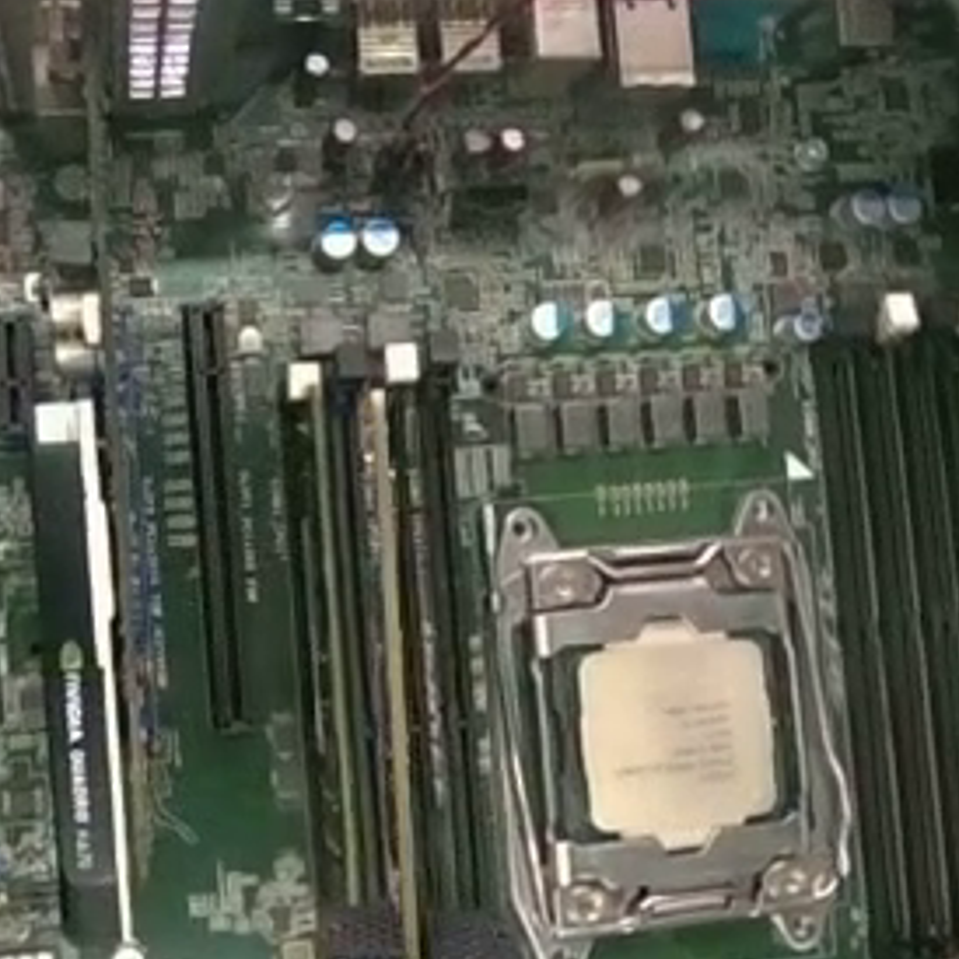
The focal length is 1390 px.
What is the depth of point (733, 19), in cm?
31.0
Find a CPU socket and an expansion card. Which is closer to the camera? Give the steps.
CPU socket: pixel (677, 740), depth ≈ 30.1 cm
Expansion card: pixel (68, 635), depth ≈ 22.4 cm
Comparison: 22.4 < 30.1
Closer to the camera: expansion card
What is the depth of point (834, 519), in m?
0.316
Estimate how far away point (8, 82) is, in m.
0.264
